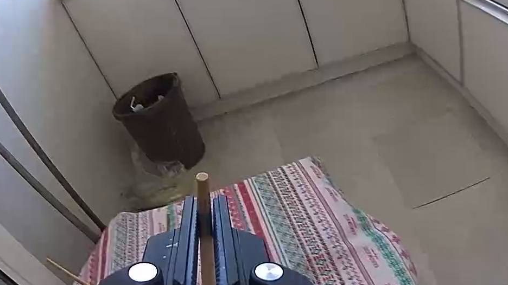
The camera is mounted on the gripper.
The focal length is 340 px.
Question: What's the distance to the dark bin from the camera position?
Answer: approximately 106.6cm

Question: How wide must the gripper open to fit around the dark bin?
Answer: approximately 20.8cm

